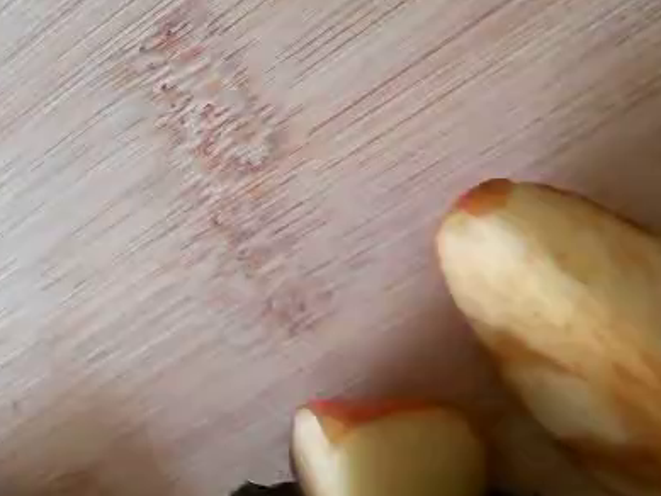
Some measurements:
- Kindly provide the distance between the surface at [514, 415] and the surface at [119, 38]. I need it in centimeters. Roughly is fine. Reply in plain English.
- The surface at [119, 38] lies at a distance from the surface at [514, 415] of about 11 centimeters.
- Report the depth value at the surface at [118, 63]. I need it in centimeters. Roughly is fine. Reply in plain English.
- The surface at [118, 63] lies at roughly 12 centimeters from the camera.
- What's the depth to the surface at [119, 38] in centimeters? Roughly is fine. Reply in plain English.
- Relative to the camera, the surface at [119, 38] sits at a depth of 12 centimeters.
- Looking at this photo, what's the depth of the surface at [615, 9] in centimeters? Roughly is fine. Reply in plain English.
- Relative to the camera, the surface at [615, 9] sits at a depth of 10 centimeters.
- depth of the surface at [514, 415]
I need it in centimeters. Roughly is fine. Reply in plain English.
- In camera coordinates, the surface at [514, 415] has a depth of 12 centimeters.
